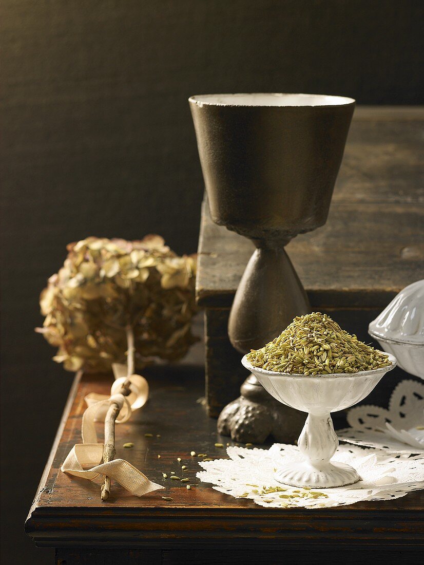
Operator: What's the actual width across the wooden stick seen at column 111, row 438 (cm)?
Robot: ~0.7 cm
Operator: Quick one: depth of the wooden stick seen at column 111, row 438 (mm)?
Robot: ~820 mm
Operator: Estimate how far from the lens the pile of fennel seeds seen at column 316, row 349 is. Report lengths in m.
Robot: ~0.745 m
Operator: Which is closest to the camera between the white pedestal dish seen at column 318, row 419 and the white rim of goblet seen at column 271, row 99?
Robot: the white pedestal dish
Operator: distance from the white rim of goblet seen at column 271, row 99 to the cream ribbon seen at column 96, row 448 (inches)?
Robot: ~12.2 in
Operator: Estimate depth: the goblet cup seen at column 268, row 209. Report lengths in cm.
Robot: ~84.3 cm
